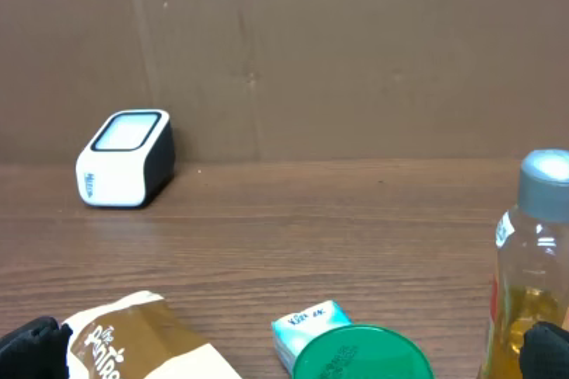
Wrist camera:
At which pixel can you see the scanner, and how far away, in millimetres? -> [124, 157], 536 millimetres
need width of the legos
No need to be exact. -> I can't find the legos in this picture.
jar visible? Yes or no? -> yes
